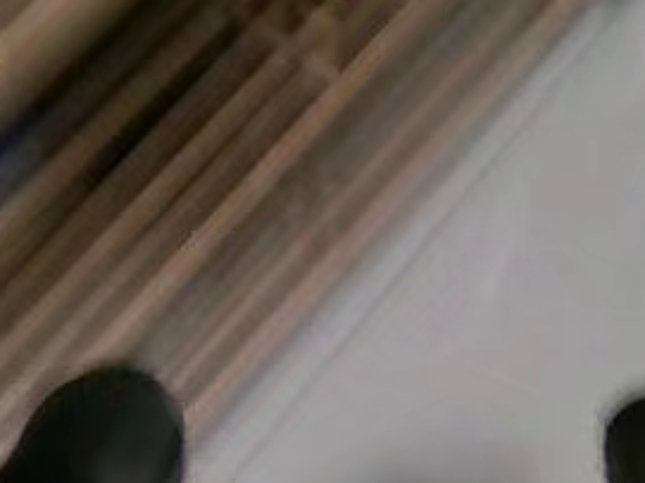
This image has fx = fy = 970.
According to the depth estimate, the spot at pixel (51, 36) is 11.7 inches from the camera.
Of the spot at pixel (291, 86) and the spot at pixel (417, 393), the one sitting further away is the spot at pixel (417, 393).
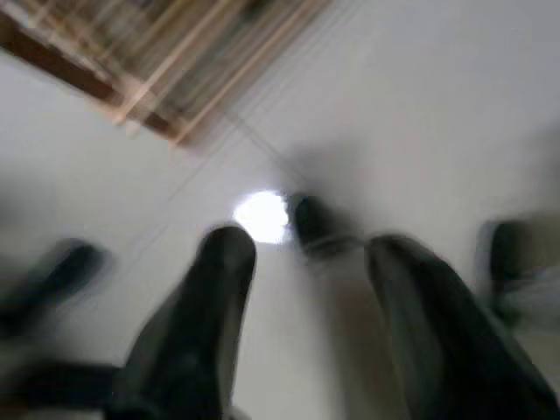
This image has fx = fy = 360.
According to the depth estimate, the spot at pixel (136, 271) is 26.7 inches from the camera.
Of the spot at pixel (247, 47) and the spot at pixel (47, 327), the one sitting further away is the spot at pixel (47, 327).
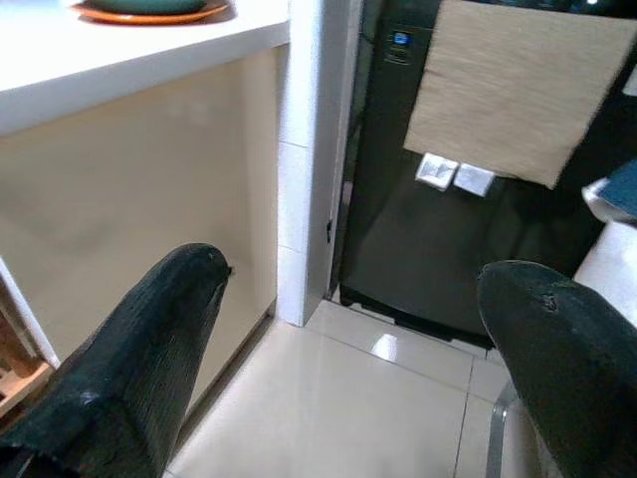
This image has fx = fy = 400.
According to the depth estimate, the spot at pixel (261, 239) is 34.7 inches from the camera.
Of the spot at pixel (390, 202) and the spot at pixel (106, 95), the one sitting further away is the spot at pixel (390, 202).
